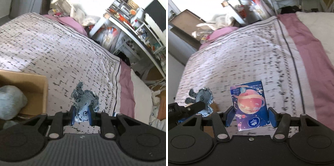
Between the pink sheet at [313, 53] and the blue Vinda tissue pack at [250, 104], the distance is 11.4 inches.
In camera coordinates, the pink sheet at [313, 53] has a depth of 10.7 inches.
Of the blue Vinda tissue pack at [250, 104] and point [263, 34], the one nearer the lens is the blue Vinda tissue pack at [250, 104].
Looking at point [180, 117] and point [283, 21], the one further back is point [283, 21].
